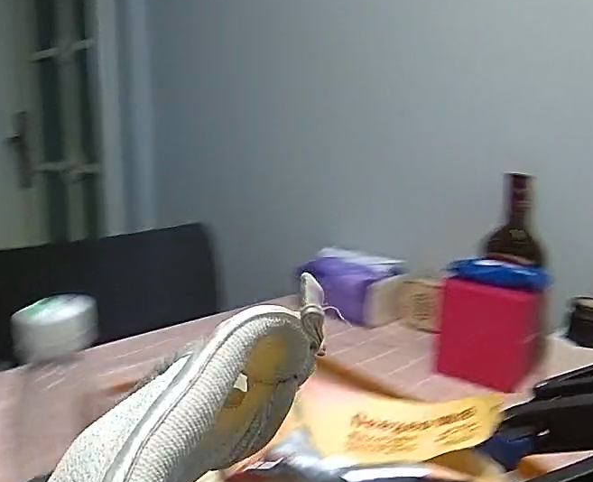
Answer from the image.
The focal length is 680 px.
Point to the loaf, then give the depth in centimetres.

I can't see the loaf here.

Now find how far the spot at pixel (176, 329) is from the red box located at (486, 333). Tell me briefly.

approx 45.2cm

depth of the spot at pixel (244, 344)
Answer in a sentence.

It's roughly 14.6cm from the lens.

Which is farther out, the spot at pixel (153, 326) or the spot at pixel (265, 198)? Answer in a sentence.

The spot at pixel (265, 198) lies farther out.

